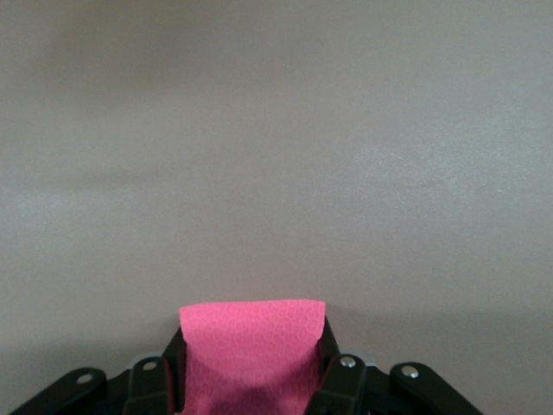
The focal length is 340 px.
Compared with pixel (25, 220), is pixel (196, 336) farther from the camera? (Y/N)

N

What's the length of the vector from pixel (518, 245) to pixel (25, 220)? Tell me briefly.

The distance from pixel (518, 245) to pixel (25, 220) is 29.7 cm.

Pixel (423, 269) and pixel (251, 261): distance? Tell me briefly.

The distance of pixel (423, 269) from pixel (251, 261) is about 10.0 cm.

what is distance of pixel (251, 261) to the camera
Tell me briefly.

The photo places pixel (251, 261) at a depth of 19.5 cm.

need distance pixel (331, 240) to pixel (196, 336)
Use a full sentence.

The segment joining pixel (331, 240) and pixel (196, 336) has a length of 9.7 cm.

